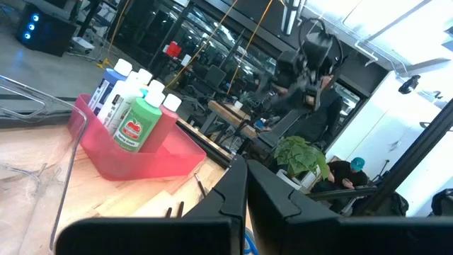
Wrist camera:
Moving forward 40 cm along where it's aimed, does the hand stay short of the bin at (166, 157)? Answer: nope
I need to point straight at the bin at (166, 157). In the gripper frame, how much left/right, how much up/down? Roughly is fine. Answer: left by 5 in / down by 6 in
